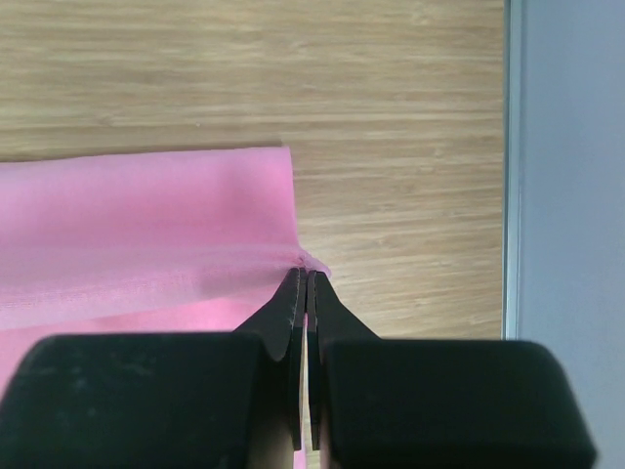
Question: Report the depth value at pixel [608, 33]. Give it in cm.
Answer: 23.2 cm.

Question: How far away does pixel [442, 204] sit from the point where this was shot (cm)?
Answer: Maybe 24.8 cm.

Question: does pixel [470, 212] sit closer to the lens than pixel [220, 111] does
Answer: no

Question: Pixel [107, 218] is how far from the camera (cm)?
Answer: Pixel [107, 218] sits about 20.1 cm away.

